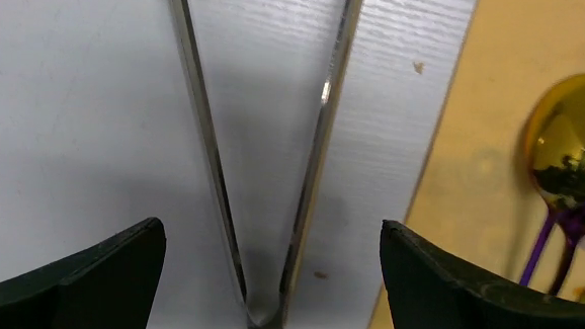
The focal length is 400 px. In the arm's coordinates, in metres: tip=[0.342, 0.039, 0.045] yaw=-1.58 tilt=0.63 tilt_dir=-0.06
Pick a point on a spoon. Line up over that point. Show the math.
Spoon: pixel (570, 139)
Spot straight below the gripper: (271, 202)
Error right in the image ≈ 0.121 m
Error up in the image ≈ 0.031 m
Image right, in the arm's axes = (cos(yaw), sin(yaw)) = (cos(-1.58), sin(-1.58)) = (-0.009, -1.000)
Image up, in the arm's axes = (-sin(yaw), cos(yaw)) = (1.000, -0.009)
Move = error right · image right + error up · image up = 0.121 · (-0.009, -1.000) + 0.031 · (1.000, -0.009) = (0.030, -0.121) m
Goal = tip + move = (0.342, 0.039) + (0.030, -0.121) = (0.372, -0.082) m
Distance to move = √(0.030² + (-0.121)²) = 0.125 m
Lined up already (within 0.02 m)? 0.125 ≥ 0.02, so no
